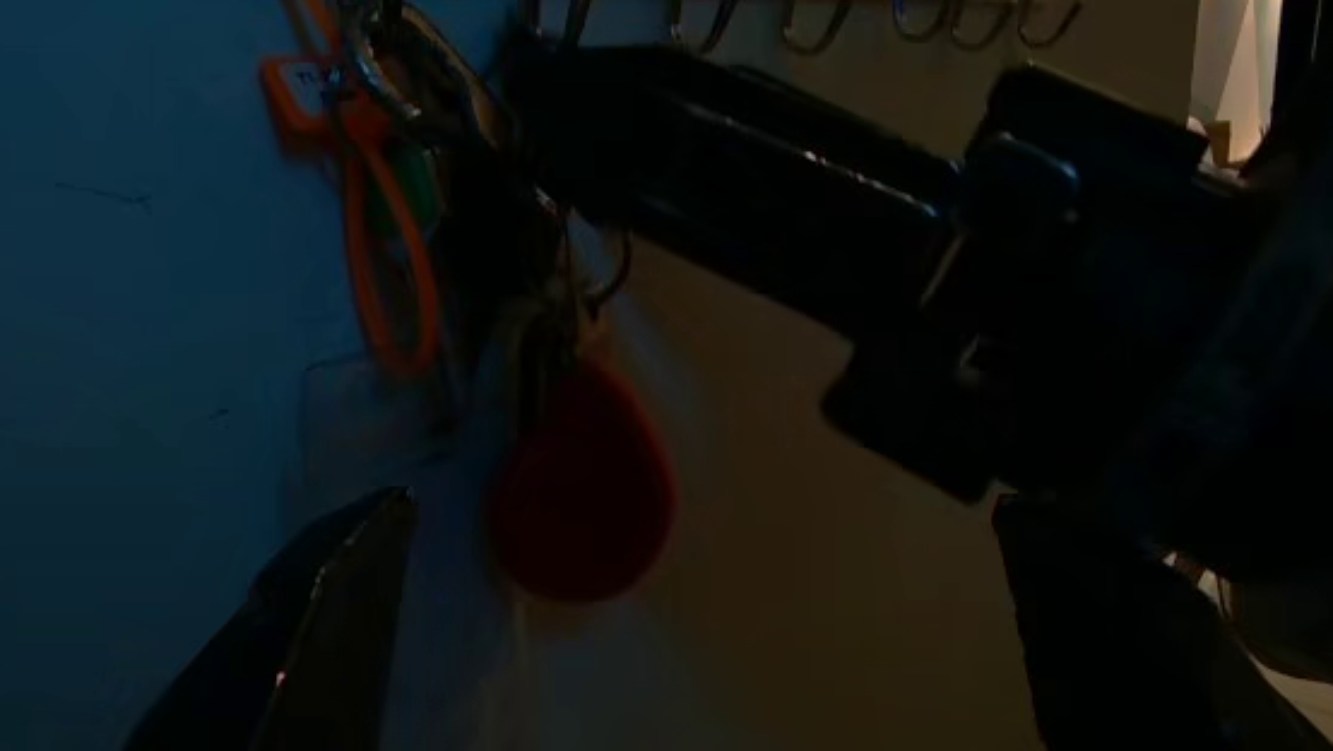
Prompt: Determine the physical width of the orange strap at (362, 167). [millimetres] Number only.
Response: 12

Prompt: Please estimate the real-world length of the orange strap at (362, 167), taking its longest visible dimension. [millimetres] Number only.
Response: 46

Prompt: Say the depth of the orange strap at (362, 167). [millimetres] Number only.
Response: 156

